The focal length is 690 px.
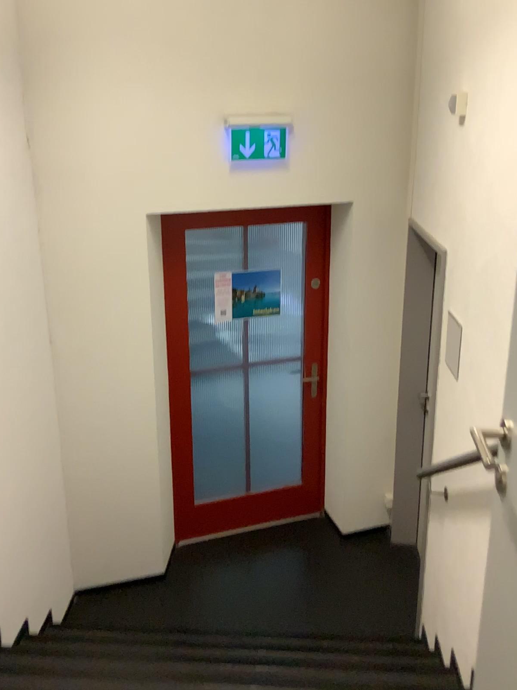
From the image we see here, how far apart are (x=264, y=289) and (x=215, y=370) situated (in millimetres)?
588

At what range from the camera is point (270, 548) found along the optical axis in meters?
4.31

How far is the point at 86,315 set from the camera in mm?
3417

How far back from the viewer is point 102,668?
97.9 inches

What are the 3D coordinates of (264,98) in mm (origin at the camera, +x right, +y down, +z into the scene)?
(30, -1236, 3393)

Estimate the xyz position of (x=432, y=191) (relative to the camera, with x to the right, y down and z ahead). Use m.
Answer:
(0.78, -0.69, 3.07)

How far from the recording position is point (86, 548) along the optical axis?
12.3ft

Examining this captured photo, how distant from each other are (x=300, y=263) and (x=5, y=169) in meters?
1.92

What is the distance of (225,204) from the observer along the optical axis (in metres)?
3.47

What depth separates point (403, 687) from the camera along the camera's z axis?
2.42m

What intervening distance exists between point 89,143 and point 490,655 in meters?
2.74

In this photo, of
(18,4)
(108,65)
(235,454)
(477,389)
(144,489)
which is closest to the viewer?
(477,389)

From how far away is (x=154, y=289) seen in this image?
376cm

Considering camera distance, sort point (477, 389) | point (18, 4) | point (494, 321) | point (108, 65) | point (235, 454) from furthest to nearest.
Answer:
1. point (235, 454)
2. point (108, 65)
3. point (18, 4)
4. point (477, 389)
5. point (494, 321)

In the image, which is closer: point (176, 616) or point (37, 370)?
point (37, 370)

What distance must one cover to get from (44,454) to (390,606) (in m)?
1.97

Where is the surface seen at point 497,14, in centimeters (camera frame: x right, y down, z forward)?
(73, -102, 208)

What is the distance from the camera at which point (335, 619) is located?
361cm

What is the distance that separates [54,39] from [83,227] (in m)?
0.85

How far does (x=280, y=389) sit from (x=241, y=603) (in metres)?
1.29

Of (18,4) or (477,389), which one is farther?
(18,4)

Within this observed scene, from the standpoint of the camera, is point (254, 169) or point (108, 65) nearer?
point (108, 65)

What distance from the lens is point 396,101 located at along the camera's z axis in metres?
3.66
